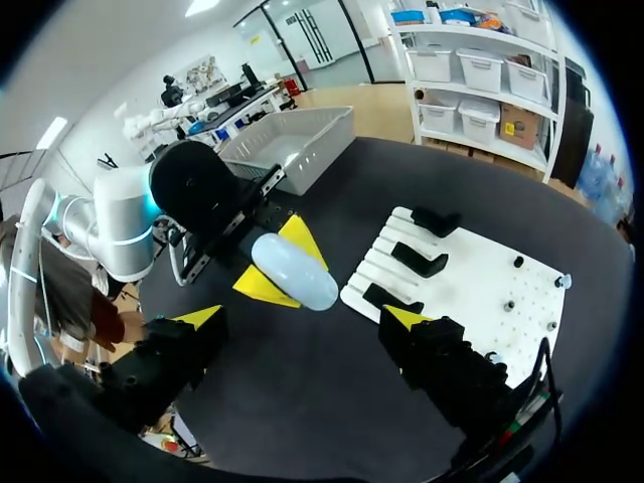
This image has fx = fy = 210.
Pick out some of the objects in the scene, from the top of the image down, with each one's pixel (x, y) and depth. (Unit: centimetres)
- white storage bin: [439, 114]; 113.4 cm
- white plastic basket: [305, 142]; 54.9 cm
- cardboard box: [453, 148]; 127.2 cm
- cardboard box: [477, 154]; 113.8 cm
- black plastic part: [441, 226]; 22.3 cm
- black plastic part: [404, 254]; 22.6 cm
- black plastic part: [377, 296]; 20.8 cm

